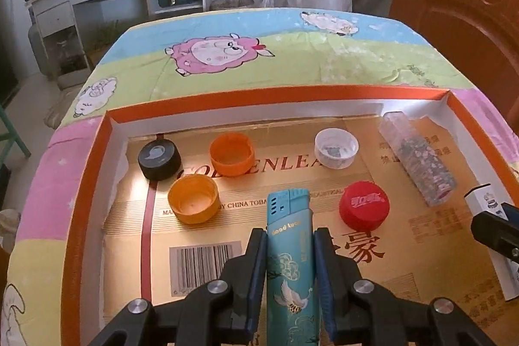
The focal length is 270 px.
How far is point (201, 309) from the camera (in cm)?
6.7
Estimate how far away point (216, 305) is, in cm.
7.2
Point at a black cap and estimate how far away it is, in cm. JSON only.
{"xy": [160, 160], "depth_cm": 15.9}
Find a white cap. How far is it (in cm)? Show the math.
Position in the image: (336, 149)
Edges: (314, 144), (357, 153)
Size in pixels = √((357 − 314)² + (153 − 144)²) = 44 px
Physical size ≈ 3.0 cm
Distance from the camera = focal length × physical size / size in pixels = 270 × 3.0 / 44 = 18.4 cm
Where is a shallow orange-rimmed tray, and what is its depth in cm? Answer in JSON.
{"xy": [87, 193], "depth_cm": 12.4}
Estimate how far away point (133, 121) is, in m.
0.171
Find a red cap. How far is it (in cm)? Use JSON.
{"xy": [364, 210], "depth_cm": 14.5}
